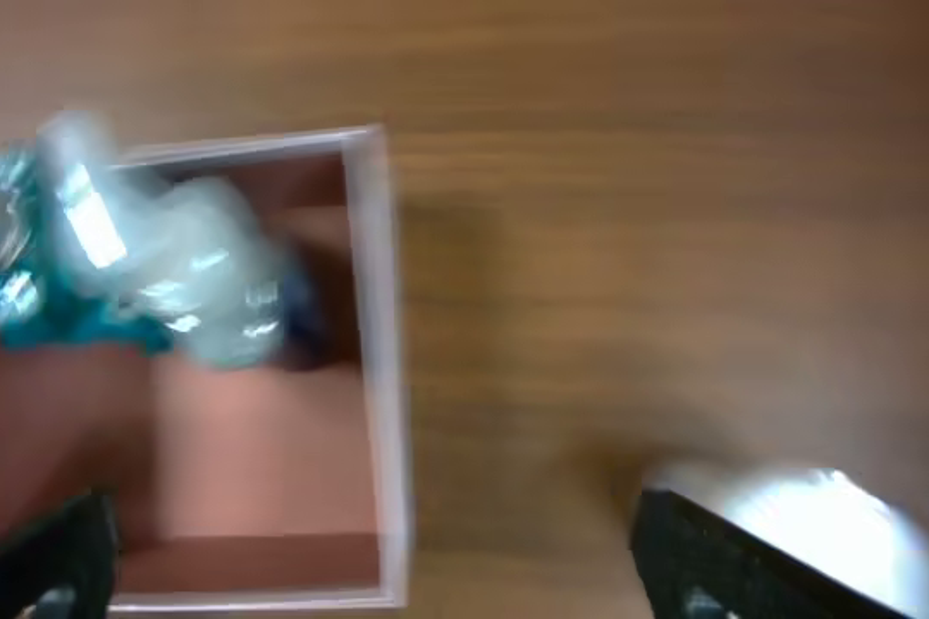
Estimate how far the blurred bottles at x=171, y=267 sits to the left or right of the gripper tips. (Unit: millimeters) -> Left by 74 millimeters.
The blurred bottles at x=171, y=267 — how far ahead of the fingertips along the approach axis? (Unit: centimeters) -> 10.5 centimeters.
